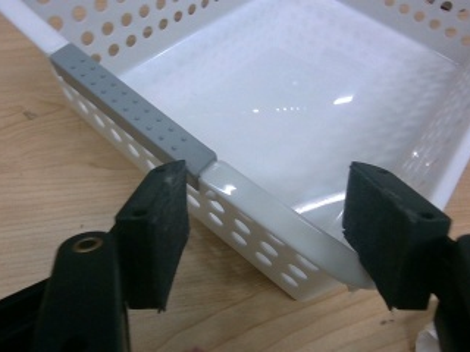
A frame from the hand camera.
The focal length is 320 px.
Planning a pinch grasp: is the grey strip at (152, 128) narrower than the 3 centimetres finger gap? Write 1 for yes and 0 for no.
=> 1
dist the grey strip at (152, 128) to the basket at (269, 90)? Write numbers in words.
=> fifteen centimetres
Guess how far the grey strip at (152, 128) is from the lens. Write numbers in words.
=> eleven centimetres
